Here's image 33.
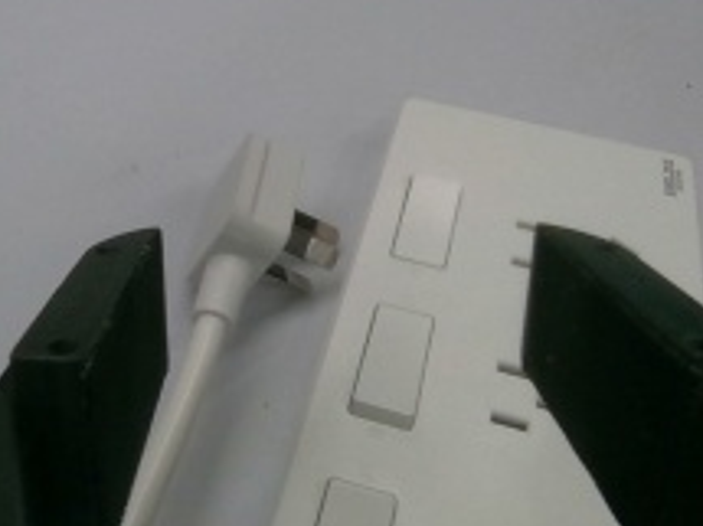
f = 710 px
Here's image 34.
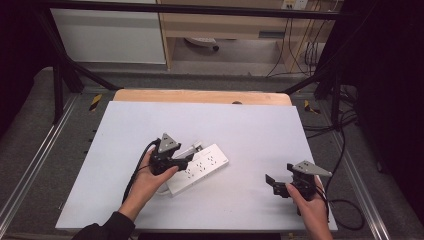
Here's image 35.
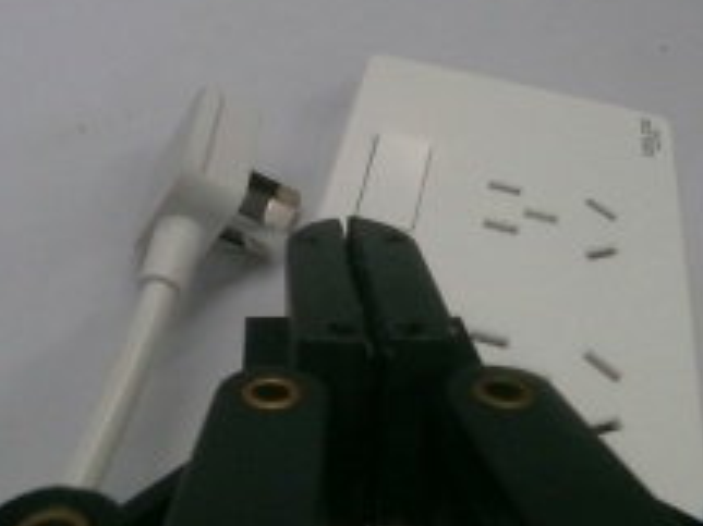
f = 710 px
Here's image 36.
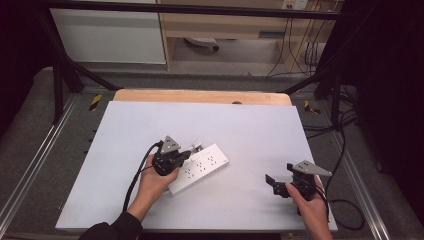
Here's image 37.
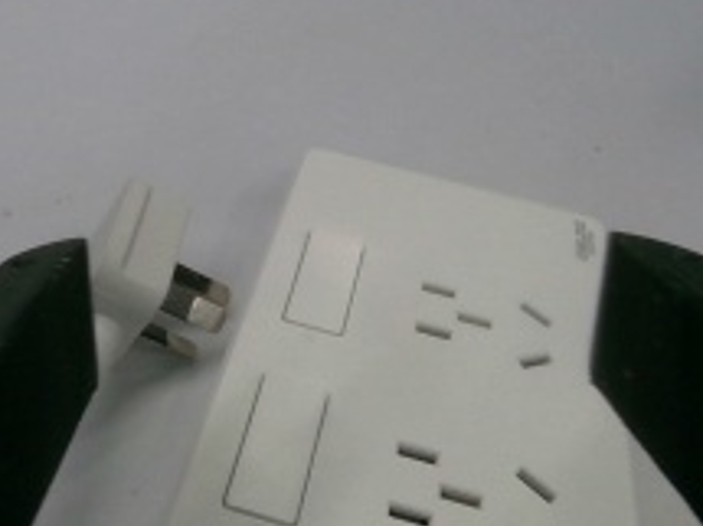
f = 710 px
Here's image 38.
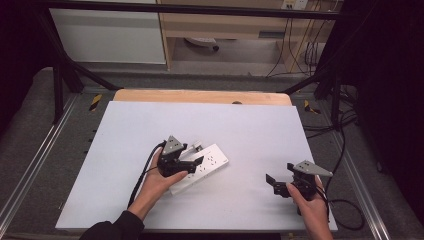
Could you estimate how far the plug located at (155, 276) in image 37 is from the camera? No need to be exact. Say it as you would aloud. One hundred fifty millimetres.
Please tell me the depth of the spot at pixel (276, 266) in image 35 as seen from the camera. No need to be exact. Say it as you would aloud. One hundred eighty-four millimetres.
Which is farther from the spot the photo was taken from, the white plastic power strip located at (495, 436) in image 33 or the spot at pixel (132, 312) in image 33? The white plastic power strip located at (495, 436) in image 33.
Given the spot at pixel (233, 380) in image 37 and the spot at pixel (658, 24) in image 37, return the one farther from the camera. The spot at pixel (658, 24) in image 37.
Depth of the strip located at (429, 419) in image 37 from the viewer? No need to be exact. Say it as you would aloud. One hundred forty-seven millimetres.
